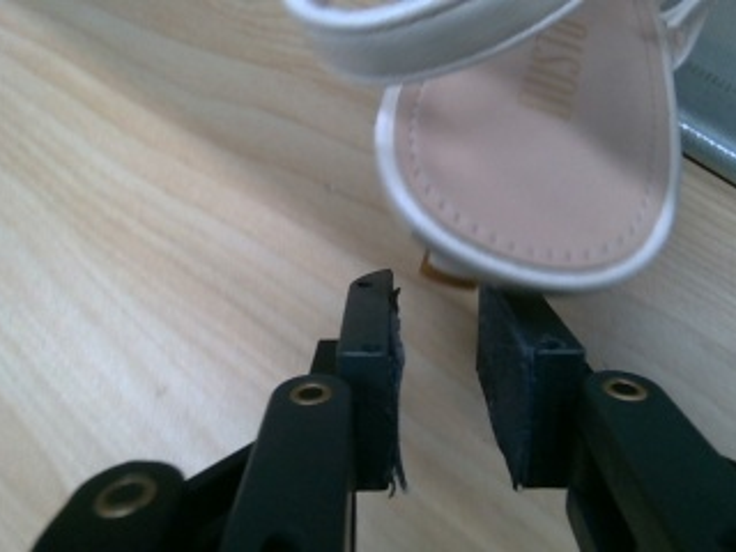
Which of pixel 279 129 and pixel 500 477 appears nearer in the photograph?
pixel 500 477

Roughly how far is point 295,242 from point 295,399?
8.4 cm

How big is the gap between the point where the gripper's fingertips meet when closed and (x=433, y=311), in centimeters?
2.7

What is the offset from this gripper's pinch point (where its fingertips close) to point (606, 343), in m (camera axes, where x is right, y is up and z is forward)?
(0.049, -0.012, 0.019)

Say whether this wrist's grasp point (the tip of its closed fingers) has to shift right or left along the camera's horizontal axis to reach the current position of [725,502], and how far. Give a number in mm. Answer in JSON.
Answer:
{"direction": "right", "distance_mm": 21}

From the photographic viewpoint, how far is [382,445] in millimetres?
74

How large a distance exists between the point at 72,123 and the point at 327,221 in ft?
0.304

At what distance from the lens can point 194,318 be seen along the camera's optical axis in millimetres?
144

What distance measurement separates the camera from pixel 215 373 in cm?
13.9

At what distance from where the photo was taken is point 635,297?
134 mm

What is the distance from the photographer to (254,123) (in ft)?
0.528

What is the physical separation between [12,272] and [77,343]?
3.2 centimetres

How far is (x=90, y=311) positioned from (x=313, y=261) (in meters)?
0.066

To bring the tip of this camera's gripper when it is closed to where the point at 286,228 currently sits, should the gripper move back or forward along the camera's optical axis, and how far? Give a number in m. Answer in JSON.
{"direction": "forward", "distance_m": 0.038}

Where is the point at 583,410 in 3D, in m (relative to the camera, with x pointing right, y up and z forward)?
(0.030, -0.019, 0.069)

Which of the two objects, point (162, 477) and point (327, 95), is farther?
point (327, 95)

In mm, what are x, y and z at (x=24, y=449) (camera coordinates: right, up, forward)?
(-92, -47, 138)

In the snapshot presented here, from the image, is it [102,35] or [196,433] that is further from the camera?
[102,35]

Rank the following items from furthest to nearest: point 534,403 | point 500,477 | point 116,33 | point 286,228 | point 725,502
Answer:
point 116,33
point 286,228
point 500,477
point 534,403
point 725,502

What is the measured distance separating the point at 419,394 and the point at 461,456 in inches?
0.74

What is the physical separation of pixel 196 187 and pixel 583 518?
0.136 meters

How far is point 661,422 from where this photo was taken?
6.1cm

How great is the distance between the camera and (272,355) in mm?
139

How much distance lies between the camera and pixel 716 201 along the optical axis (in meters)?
0.139

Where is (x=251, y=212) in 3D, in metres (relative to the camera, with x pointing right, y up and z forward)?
(-0.035, 0.019, 0.152)

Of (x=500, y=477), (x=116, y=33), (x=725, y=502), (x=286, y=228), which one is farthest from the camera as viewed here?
(x=116, y=33)

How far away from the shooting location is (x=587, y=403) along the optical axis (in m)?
0.067
